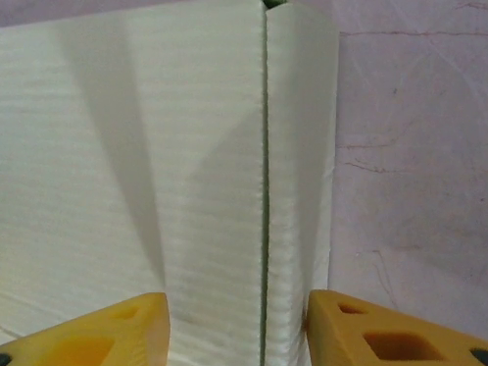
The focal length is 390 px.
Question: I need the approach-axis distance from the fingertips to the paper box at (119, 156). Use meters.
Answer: 0.020 meters more.

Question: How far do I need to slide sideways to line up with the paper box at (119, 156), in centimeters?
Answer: Around 2.9 centimeters to the left.

